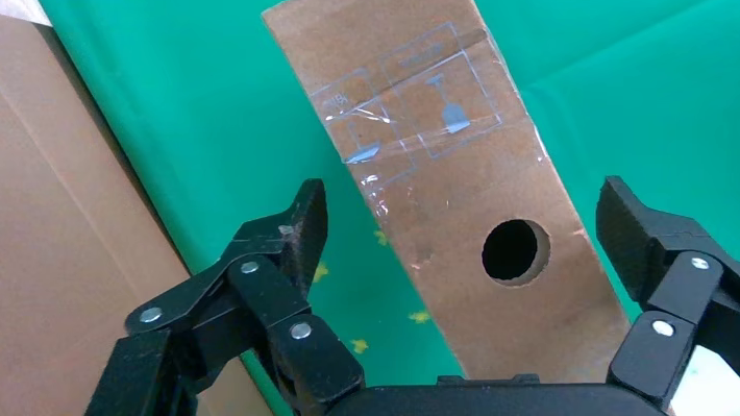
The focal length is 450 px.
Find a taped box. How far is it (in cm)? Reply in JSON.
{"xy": [380, 34], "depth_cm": 12.3}
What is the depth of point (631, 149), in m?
0.236
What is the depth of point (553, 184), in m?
0.129
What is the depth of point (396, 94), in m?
0.125
